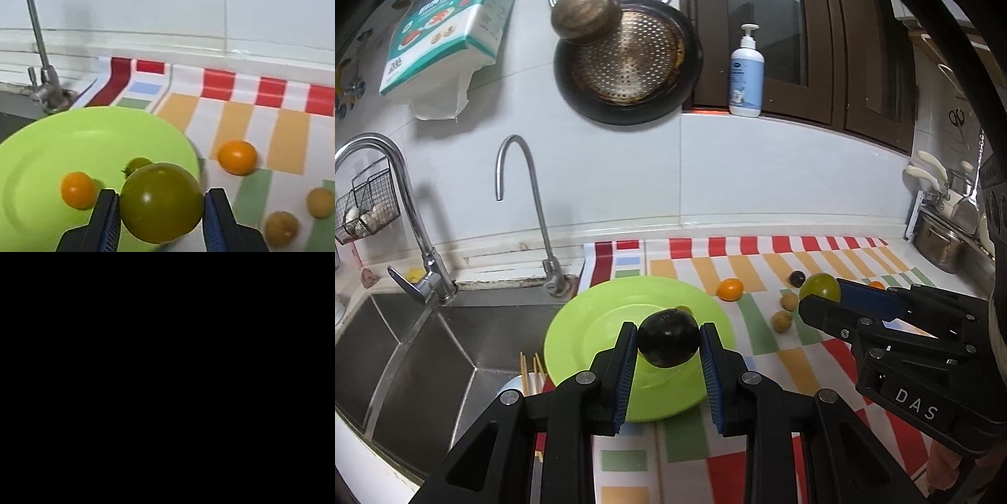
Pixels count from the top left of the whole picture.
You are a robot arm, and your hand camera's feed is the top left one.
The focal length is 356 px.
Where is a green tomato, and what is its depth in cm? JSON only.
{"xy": [162, 201], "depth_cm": 11.3}
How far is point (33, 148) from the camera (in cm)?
36.8
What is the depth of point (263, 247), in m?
0.09
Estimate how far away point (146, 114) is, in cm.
39.1
